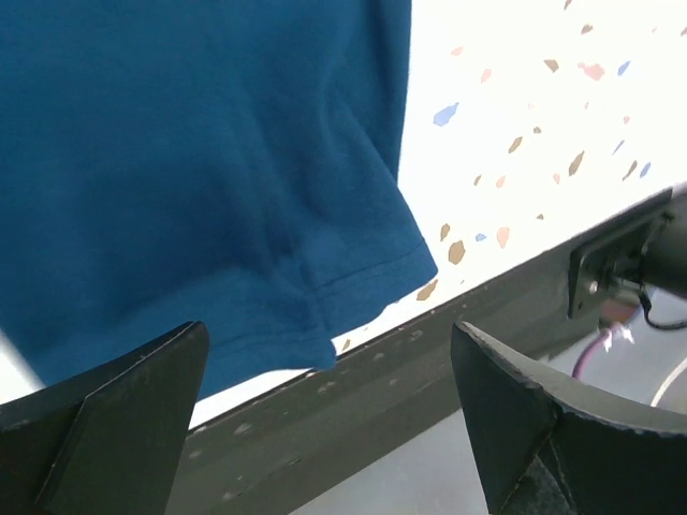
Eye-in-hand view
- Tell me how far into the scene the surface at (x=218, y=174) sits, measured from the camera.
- About 16.8 cm.
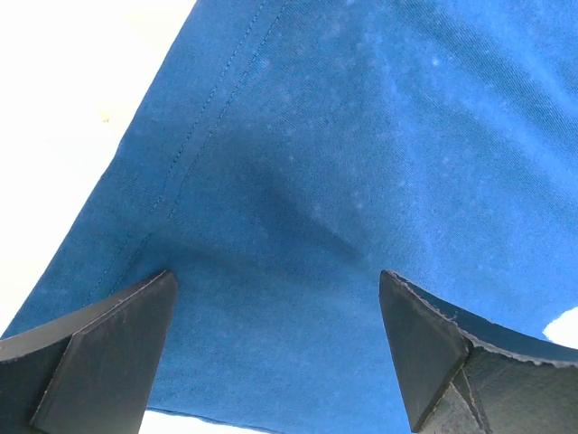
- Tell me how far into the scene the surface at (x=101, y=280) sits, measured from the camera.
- About 14.4 cm.
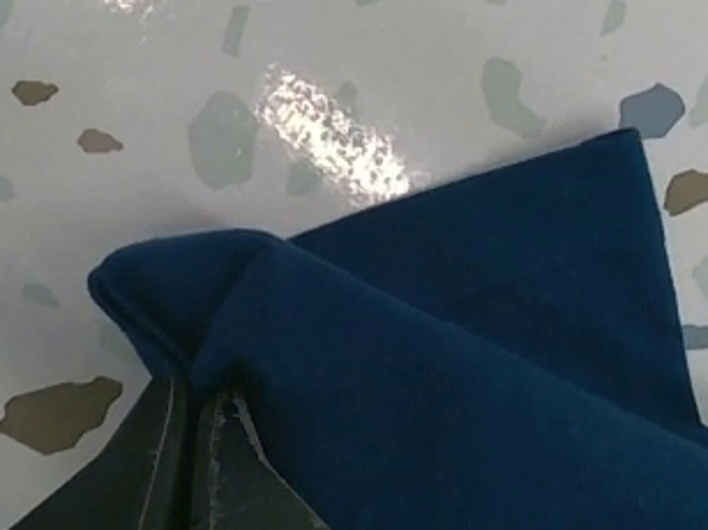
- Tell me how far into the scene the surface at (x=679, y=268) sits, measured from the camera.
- About 21.5 cm.
